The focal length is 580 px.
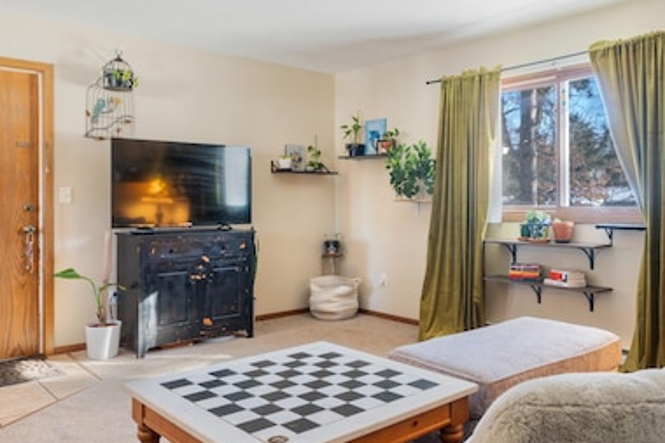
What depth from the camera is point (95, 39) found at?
450 cm

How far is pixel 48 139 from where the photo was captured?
432cm

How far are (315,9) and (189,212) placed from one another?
1863 millimetres

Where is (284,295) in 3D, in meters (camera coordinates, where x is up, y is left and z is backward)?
(-0.69, 0.44, -5.59)

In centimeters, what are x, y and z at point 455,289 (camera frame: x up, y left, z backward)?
(-53, -97, -444)

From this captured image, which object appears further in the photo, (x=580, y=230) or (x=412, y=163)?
(x=412, y=163)

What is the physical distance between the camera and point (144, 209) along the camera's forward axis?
176 inches

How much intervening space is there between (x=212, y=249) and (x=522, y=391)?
4011mm

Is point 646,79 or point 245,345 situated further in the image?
point 245,345

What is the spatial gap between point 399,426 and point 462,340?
946mm

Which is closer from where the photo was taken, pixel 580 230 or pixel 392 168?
pixel 580 230

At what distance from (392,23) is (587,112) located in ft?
5.07

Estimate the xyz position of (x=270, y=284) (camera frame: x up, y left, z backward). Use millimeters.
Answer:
(-581, 560, -5492)

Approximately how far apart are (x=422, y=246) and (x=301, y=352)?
8.80 ft

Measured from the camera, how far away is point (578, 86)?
388 cm

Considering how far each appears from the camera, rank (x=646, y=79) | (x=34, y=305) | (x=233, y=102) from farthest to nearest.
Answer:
(x=233, y=102)
(x=34, y=305)
(x=646, y=79)

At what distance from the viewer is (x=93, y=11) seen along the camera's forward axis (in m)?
4.09

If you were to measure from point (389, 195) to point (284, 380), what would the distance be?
133 inches

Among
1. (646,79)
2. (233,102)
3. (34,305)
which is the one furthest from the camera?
(233,102)

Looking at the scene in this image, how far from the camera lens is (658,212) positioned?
3.22m

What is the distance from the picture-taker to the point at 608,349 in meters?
2.65

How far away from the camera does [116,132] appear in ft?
15.2

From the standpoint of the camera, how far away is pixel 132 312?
4325mm
